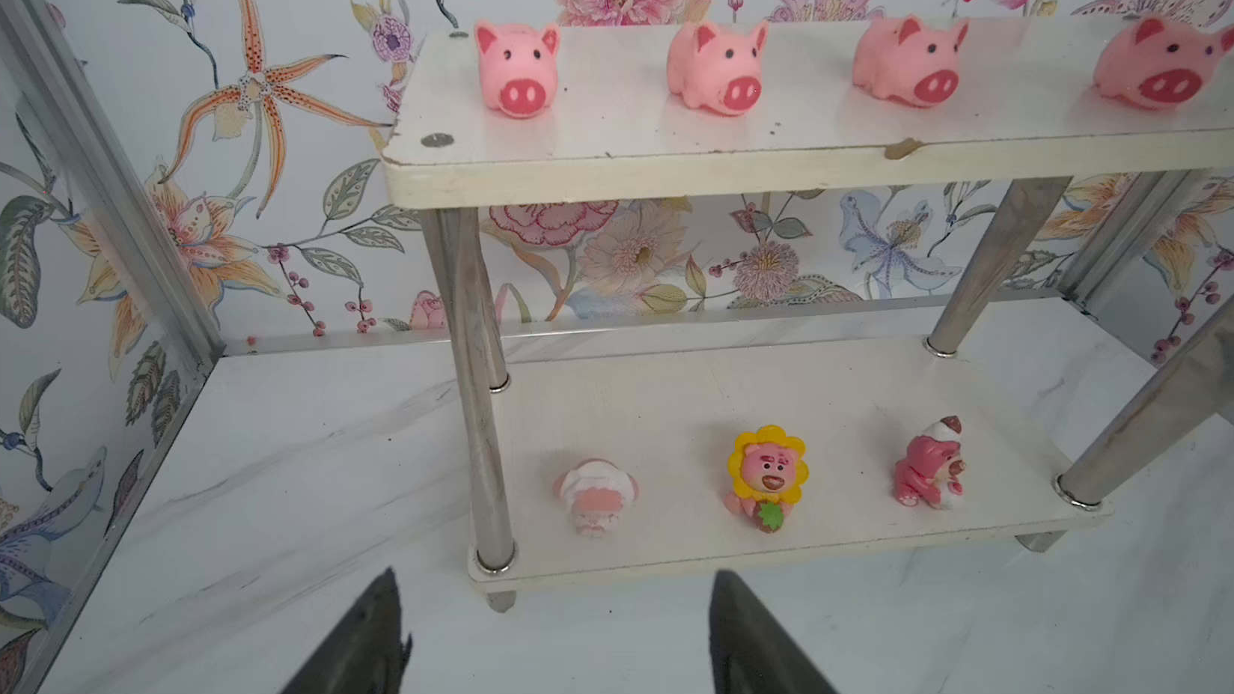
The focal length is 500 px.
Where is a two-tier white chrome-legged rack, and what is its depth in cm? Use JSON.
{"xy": [651, 410], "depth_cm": 45.7}
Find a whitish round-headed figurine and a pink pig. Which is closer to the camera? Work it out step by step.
Whitish round-headed figurine: at (596, 491), depth ≈ 33.8 cm
Pink pig: at (516, 52), depth ≈ 18.7 cm
Compare the depths: 18.7 < 33.8
Closer: pink pig
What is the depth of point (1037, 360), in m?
0.600
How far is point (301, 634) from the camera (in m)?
0.381
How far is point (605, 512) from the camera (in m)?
0.346
